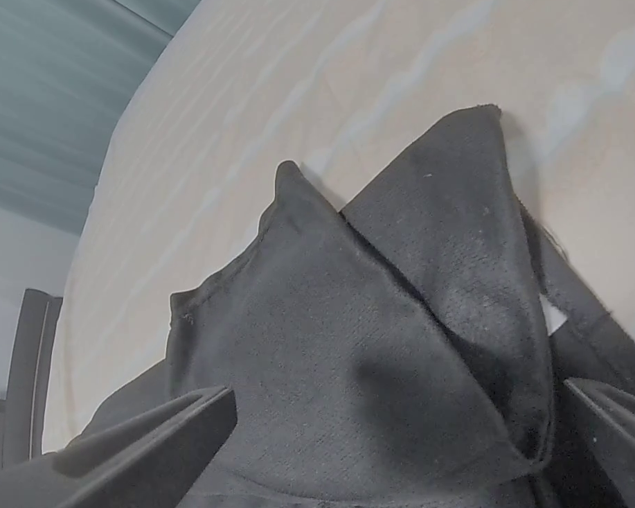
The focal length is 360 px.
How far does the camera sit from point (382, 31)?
184 millimetres

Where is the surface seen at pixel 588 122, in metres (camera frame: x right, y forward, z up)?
(0.087, 0.090, 0.042)

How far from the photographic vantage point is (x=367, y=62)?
186 millimetres

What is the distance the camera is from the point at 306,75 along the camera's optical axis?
0.760 ft

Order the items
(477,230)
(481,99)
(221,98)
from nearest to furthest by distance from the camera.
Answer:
1. (477,230)
2. (481,99)
3. (221,98)

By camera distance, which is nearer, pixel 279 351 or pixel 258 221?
pixel 279 351

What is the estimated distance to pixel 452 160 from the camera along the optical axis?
112 millimetres

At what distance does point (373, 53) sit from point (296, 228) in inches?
4.33

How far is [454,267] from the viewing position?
0.10 metres

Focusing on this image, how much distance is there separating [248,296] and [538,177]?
0.14 meters

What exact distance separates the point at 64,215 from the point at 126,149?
1865 millimetres

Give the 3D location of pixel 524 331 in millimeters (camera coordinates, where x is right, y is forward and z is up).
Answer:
(55, 87, -23)

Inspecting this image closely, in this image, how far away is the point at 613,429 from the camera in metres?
0.06

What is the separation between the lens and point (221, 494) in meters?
0.17

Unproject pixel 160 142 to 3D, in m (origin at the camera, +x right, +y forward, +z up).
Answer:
(-0.239, 0.510, 0.159)

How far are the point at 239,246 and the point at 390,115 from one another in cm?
12.2

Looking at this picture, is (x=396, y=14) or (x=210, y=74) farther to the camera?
(x=210, y=74)

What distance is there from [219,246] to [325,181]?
10.3cm

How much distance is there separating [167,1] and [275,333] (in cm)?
153.4

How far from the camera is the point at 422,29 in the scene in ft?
0.53

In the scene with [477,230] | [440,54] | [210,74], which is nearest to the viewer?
[477,230]

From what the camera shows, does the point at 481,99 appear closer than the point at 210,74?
Yes

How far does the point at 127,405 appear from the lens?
27.3cm
